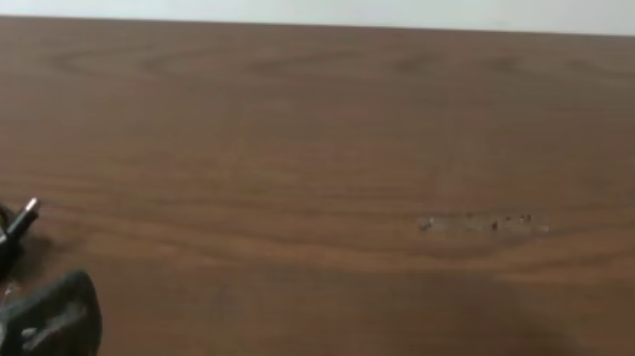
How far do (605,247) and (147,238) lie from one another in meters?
0.272

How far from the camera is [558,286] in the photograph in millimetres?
305

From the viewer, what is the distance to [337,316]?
0.994ft

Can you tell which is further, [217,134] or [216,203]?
[217,134]

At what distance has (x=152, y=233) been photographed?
361 mm

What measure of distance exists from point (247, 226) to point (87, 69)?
27.9 centimetres

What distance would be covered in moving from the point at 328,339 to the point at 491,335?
80mm

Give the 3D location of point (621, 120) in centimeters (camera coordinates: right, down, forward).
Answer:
(23.9, -4.4, 42.5)

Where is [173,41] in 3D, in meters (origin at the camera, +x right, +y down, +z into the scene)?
(-0.143, -0.138, 0.579)

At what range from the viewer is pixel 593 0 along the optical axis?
53.5 cm

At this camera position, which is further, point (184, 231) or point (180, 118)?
point (180, 118)

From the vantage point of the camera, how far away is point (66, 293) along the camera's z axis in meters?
0.092

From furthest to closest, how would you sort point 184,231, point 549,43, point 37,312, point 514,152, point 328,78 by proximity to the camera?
point 549,43 > point 328,78 > point 514,152 > point 184,231 > point 37,312

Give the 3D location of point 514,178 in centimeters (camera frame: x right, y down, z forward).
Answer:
(13.4, 0.1, 37.9)

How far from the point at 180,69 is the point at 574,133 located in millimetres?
344

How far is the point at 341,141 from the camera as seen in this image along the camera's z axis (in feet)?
1.395

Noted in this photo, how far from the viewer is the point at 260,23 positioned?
608mm

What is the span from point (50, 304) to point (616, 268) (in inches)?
12.05

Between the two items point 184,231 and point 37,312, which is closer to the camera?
point 37,312

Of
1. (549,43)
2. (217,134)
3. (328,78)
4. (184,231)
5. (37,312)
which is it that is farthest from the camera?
(549,43)

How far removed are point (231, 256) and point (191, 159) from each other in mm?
105

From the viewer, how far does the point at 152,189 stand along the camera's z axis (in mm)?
396

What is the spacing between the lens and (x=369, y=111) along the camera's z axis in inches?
17.99
